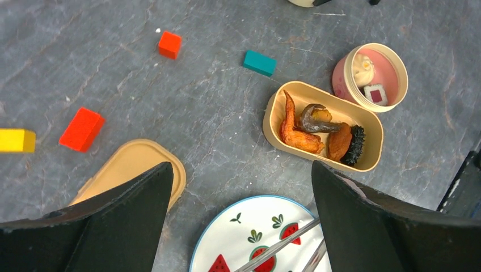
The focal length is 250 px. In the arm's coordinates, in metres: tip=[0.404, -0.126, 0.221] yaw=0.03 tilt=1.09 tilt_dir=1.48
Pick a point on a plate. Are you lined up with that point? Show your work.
Plate: pixel (238, 227)
Where the gripper would land, going straight down: (211, 178)
Error right in the picture ≈ 0.038 m
Error up in the picture ≈ -0.068 m
Picture right, in the arm's axes = (cos(yaw), sin(yaw)) = (cos(0.03), sin(0.03)) = (1.000, 0.030)
Picture up, in the arm's axes = (-sin(yaw), cos(yaw)) = (-0.030, 1.000)
Move = error right * picture right + error up * picture up = 0.038 * (1.000, 0.030) + (-0.068) * (-0.030, 1.000) = (0.040, -0.067) m
Target = tip + move = (0.404, -0.126) + (0.040, -0.067) = (0.444, -0.193) m
Length of the move = sqrt(0.040^2 + (-0.067)^2) = 0.078 m
Lined up (within 0.02 m)? 0.078 >= 0.02, so no
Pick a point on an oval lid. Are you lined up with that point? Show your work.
Oval lid: pixel (122, 170)
Where the gripper would land, going straight down: (211, 178)
Error right in the picture ≈ -0.117 m
Error up in the picture ≈ 0.010 m
Picture right, in the arm's axes = (cos(yaw), sin(yaw)) = (cos(0.03), sin(0.03)) = (1.000, 0.030)
Picture up, in the arm's axes = (-sin(yaw), cos(yaw)) = (-0.030, 1.000)
Move = error right * picture right + error up * picture up = -0.117 * (1.000, 0.030) + 0.010 * (-0.030, 1.000) = (-0.117, 0.006) m
Target = tip + move = (0.404, -0.126) + (-0.117, 0.006) = (0.287, -0.120) m
Length of the move = sqrt((-0.117)^2 + 0.006^2) = 0.117 m
Lined up (within 0.02 m)? 0.117 >= 0.02, so no
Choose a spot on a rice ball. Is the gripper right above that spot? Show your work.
Rice ball: pixel (375, 94)
Where the gripper would land, going straight down: (211, 178)
Error right in the picture ≈ 0.272 m
Error up in the picture ≈ 0.137 m
Picture right, in the arm's axes = (cos(yaw), sin(yaw)) = (cos(0.03), sin(0.03)) = (1.000, 0.030)
Picture up, in the arm's axes = (-sin(yaw), cos(yaw)) = (-0.030, 1.000)
Move = error right * picture right + error up * picture up = 0.272 * (1.000, 0.030) + 0.137 * (-0.030, 1.000) = (0.268, 0.145) m
Target = tip + move = (0.404, -0.126) + (0.268, 0.145) = (0.672, 0.019) m
Length of the move = sqrt(0.268^2 + 0.145^2) = 0.305 m
Lined up (within 0.02 m)? 0.305 >= 0.02, so no
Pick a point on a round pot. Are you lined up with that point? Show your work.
Round pot: pixel (340, 74)
Where the gripper would land, going straight down: (211, 178)
Error right in the picture ≈ 0.203 m
Error up in the picture ≈ 0.164 m
Picture right, in the arm's axes = (cos(yaw), sin(yaw)) = (cos(0.03), sin(0.03)) = (1.000, 0.030)
Picture up, in the arm's axes = (-sin(yaw), cos(yaw)) = (-0.030, 1.000)
Move = error right * picture right + error up * picture up = 0.203 * (1.000, 0.030) + 0.164 * (-0.030, 1.000) = (0.198, 0.170) m
Target = tip + move = (0.404, -0.126) + (0.198, 0.170) = (0.602, 0.044) m
Length of the move = sqrt(0.198^2 + 0.170^2) = 0.261 m
Lined up (within 0.02 m)? 0.261 >= 0.02, so no
